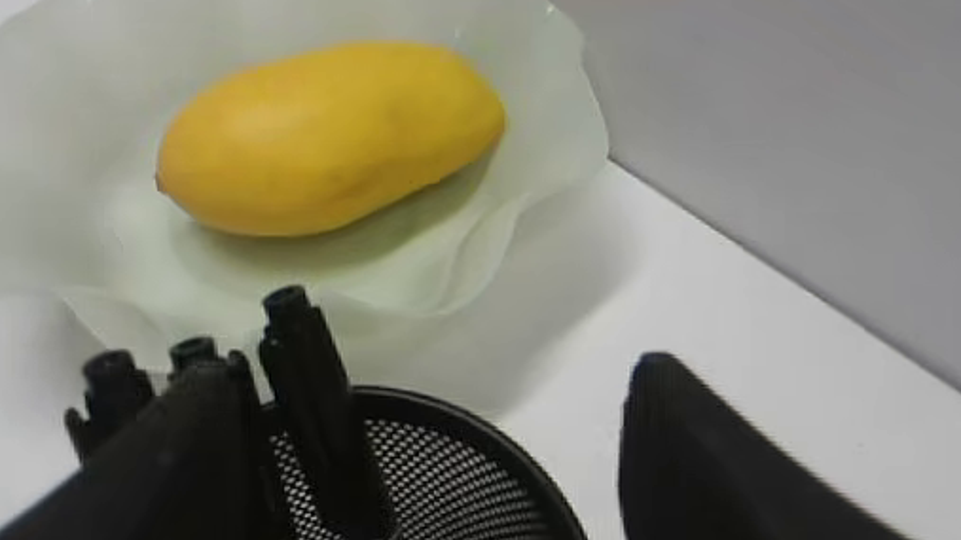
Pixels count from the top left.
**Should a rope on the mango be pulled leftwards to centre it in the frame?**
no

**Measured horizontally, which side edge of the photo is a shorter distance from the mango: right or left?**
left

